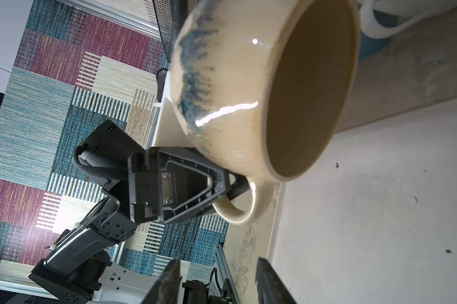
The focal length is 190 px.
> If the handle at (262,189) is the reference, is the close beige ceramic mug at (265,56) farther from the camera or closer?
Closer
> Should the close beige ceramic mug at (265,56) go down or up in the frame in order to reach the handle at (262,189)?
Down
> In this view, is the close beige ceramic mug at (265,56) located to the right of the fingertips? Reply YES or NO.
YES
> Assume the handle at (262,189) stays where it is. Does the gripper need to move right to align with it? Reply YES or NO.
YES
